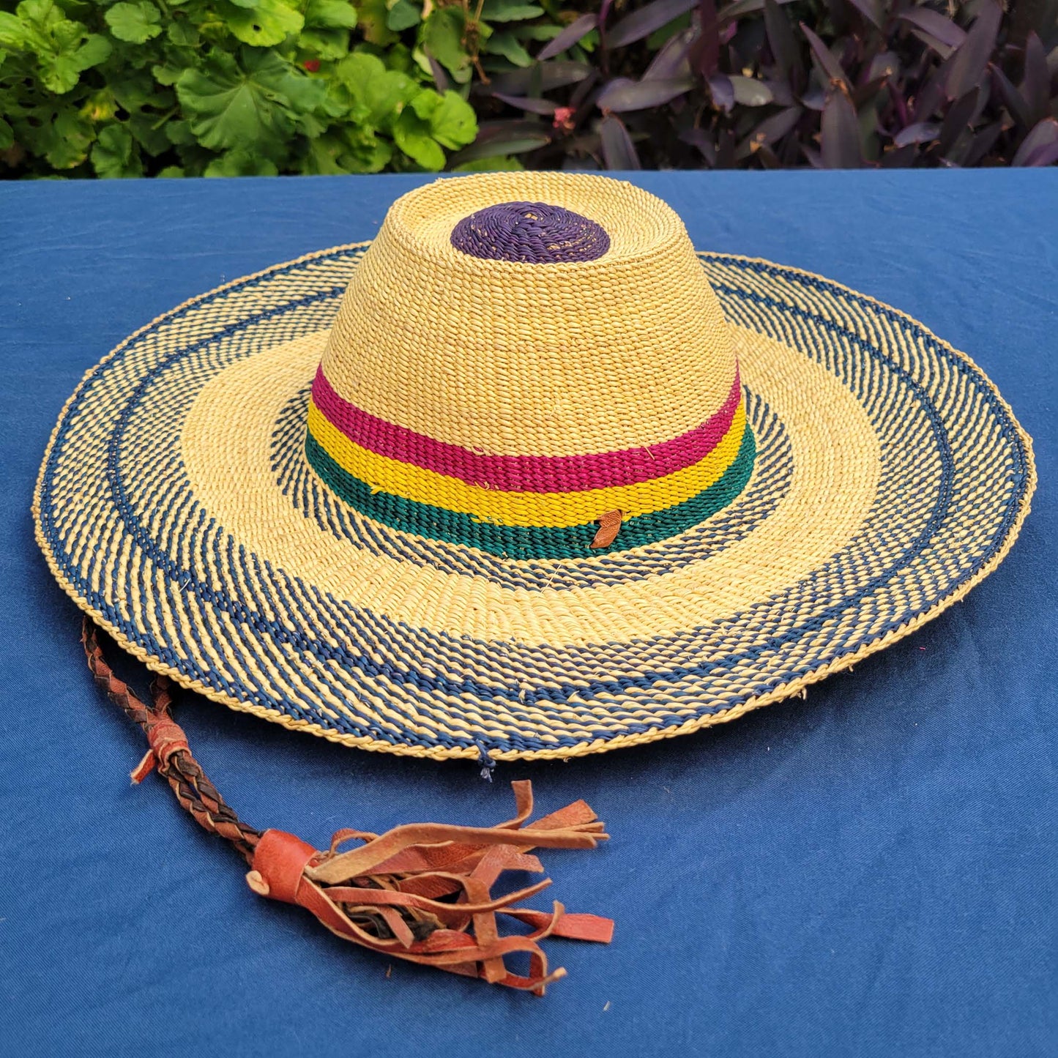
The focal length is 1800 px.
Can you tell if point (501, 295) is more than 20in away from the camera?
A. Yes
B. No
A. Yes
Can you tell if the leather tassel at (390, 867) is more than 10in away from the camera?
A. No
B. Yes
B. Yes
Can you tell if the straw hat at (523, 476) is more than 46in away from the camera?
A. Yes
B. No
B. No
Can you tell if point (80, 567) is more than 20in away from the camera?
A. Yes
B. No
A. Yes
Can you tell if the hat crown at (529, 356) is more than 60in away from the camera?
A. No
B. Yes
A. No
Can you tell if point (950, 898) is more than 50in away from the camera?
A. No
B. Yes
A. No
